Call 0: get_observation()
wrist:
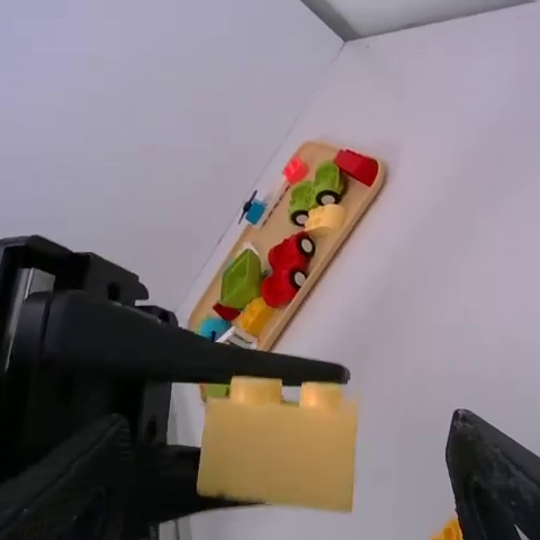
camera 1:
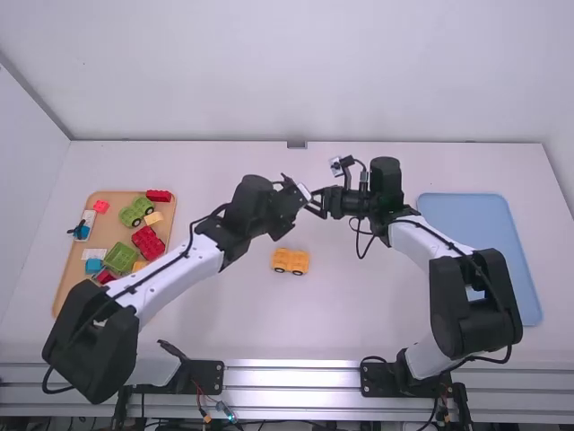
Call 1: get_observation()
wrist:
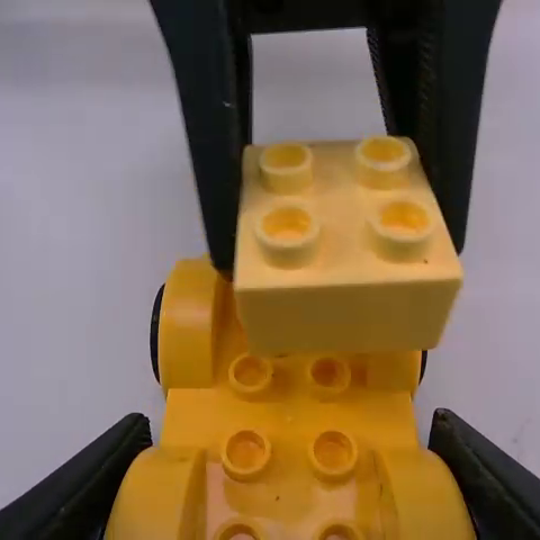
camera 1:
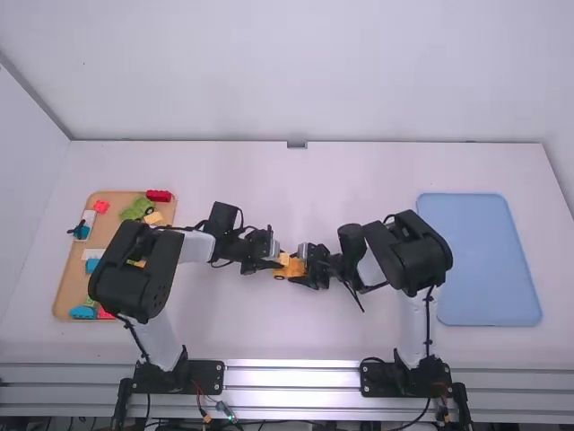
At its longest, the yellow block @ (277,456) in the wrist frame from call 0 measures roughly 32 mm.
